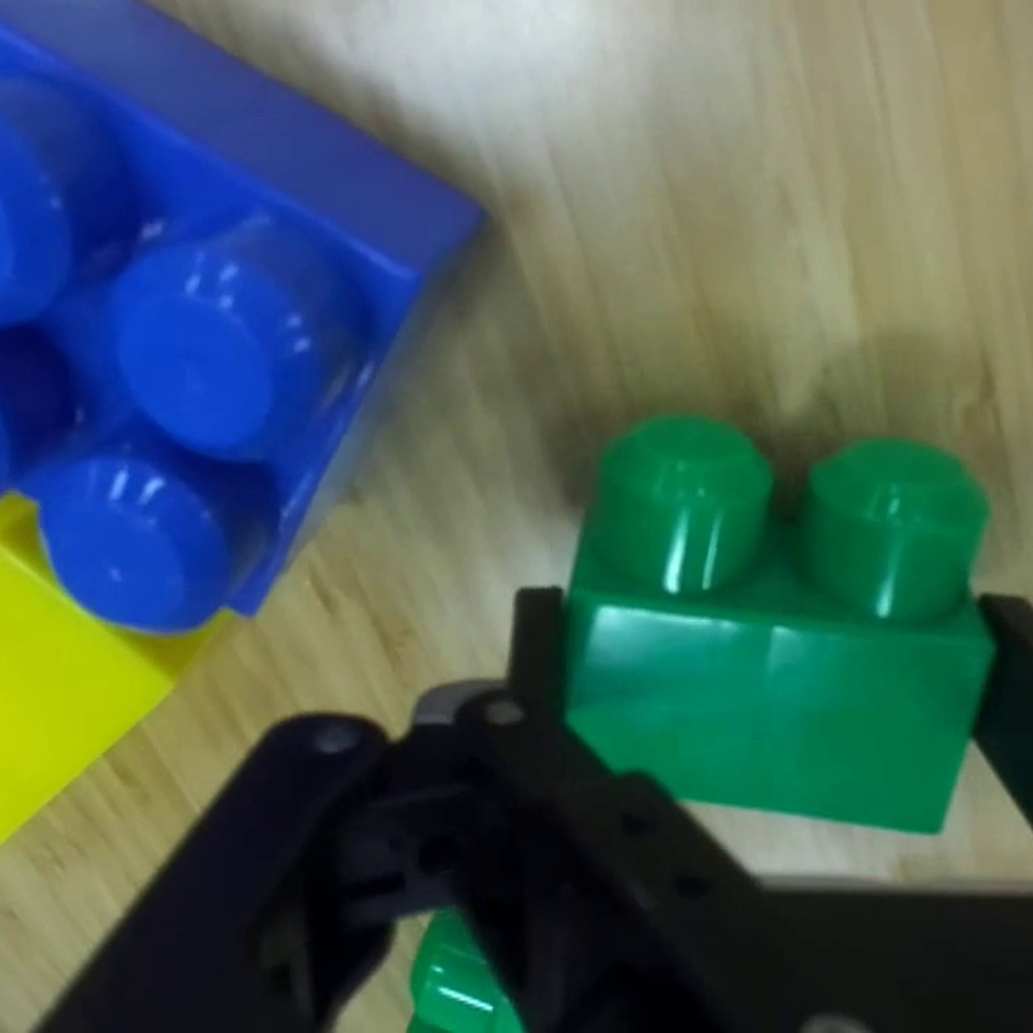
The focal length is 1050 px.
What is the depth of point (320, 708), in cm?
21.5
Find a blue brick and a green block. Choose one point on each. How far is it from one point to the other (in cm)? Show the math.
Blue brick: pixel (165, 248), depth ≈ 11.5 cm
Green block: pixel (778, 647), depth ≈ 14.9 cm
Difference across the image ≈ 8.7 cm
Depth difference = 14.9 - 11.5 = 3.4 cm
Total distance = sqrt(difference across the image^2 + depth difference^2) = sqrt(8.7^2 + 3.4^2) = 9.3 cm
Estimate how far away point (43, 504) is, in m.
0.132
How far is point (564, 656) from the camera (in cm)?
14.2
